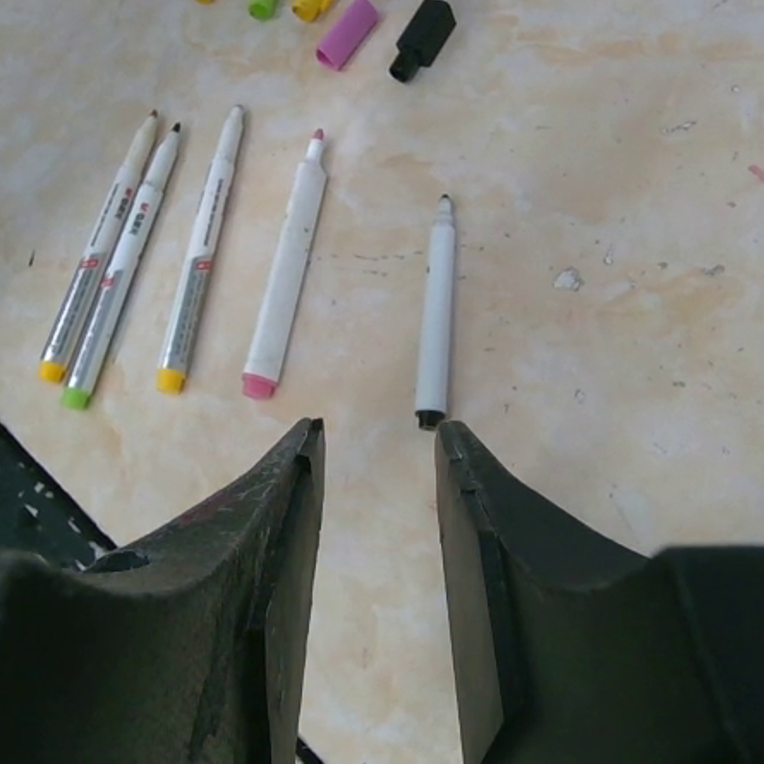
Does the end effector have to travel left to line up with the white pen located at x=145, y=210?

Yes.

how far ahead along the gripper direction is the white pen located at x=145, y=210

0.152 m.

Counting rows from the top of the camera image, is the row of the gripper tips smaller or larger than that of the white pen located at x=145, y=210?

Larger.

